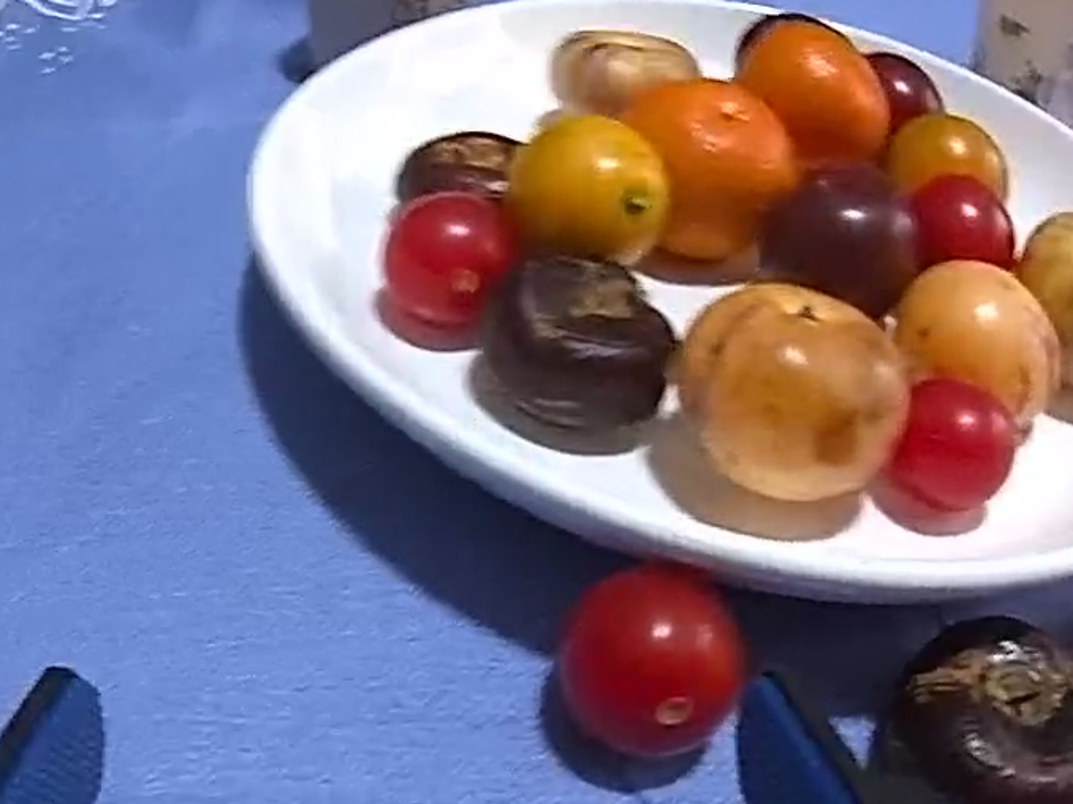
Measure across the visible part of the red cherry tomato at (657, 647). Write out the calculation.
Actual size ~ 2.9 cm
Opposite edges: (622, 753), (683, 571)
Size in the image = sqrt((683 - 622)**2 + (753 - 571)**2) = 192 px
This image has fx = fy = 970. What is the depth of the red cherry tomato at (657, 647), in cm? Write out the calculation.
Distance = focal length * actual size / size in the image = 970 * 2.9 / 192 = 14.7 cm
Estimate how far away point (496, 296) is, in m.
0.191
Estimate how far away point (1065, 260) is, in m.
0.184
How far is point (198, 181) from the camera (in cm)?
28.9
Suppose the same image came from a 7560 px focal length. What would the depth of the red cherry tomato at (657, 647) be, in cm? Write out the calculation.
Distance = focal length * actual size / size in the image = 7560 * 2.9 / 192 = 114.2 cm
